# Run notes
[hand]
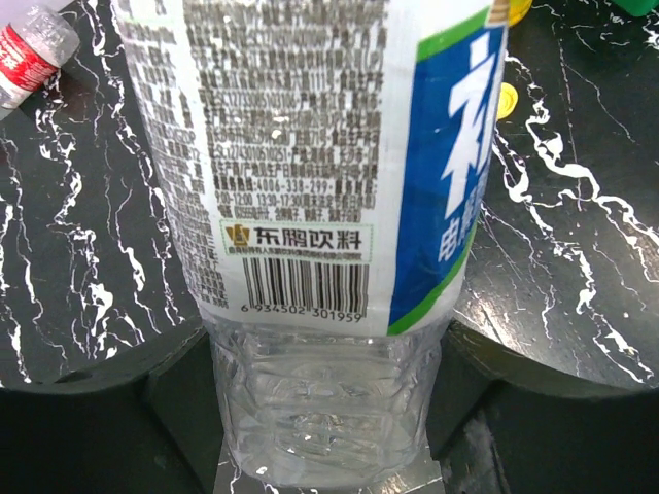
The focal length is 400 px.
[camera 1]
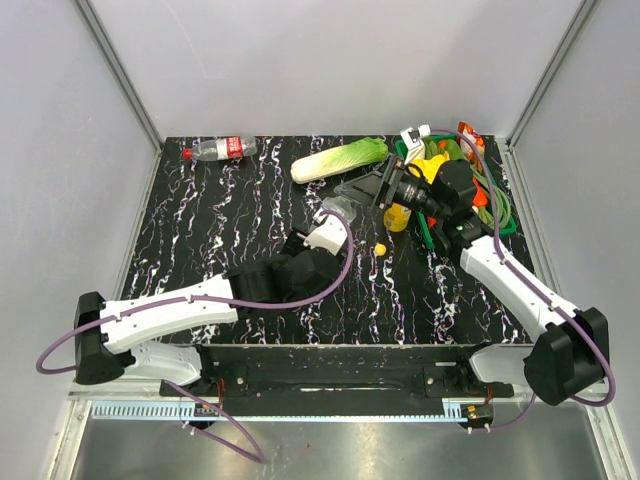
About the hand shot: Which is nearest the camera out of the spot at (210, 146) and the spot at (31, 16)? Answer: Closer: the spot at (210, 146)
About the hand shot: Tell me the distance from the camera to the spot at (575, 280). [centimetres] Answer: That's 32.1 cm.
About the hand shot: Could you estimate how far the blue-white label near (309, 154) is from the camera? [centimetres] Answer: It's roughly 6.2 cm from the lens.
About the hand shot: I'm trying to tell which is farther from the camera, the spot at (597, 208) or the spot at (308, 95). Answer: The spot at (597, 208) is the farther one.
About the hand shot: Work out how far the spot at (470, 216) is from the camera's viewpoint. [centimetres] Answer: Somewhere near 7.2 cm.
